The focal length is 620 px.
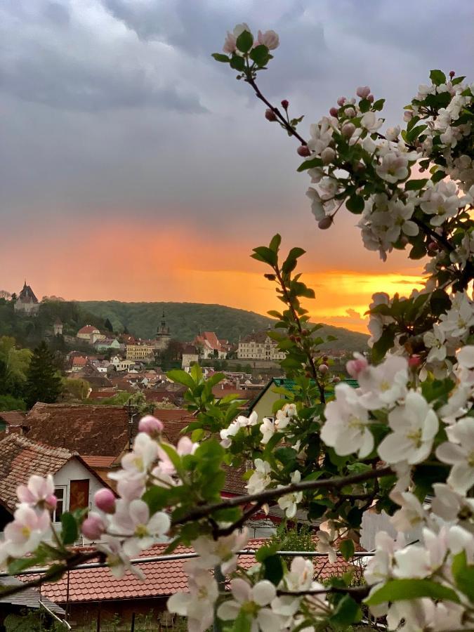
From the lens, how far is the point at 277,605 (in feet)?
1.85

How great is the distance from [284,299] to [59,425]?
17.6 meters

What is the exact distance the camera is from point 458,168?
1.41 meters

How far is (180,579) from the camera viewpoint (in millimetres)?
6582

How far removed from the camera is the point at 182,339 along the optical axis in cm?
5688

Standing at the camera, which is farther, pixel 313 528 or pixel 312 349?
pixel 313 528

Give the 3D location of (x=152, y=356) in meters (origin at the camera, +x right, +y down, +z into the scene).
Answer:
(-8.26, 3.93, 60.69)

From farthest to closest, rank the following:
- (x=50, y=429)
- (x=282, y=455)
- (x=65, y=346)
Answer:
(x=65, y=346), (x=50, y=429), (x=282, y=455)

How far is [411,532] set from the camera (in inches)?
24.6

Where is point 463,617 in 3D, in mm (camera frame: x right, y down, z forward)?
(156, 208, 430)

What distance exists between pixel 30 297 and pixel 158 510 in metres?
72.6

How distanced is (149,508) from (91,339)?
216ft

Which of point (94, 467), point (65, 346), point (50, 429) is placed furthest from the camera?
point (65, 346)

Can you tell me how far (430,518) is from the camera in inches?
21.0

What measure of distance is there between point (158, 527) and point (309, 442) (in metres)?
0.71

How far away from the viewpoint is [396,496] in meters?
0.56

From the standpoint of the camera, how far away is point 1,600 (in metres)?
0.61

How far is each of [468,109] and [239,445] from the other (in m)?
0.93

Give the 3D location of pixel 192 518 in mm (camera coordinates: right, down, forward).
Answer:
(-39, 178, 548)

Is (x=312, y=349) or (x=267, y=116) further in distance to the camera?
(x=312, y=349)

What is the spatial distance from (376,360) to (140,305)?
218ft

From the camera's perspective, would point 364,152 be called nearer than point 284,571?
No

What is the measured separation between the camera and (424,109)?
1.69 meters
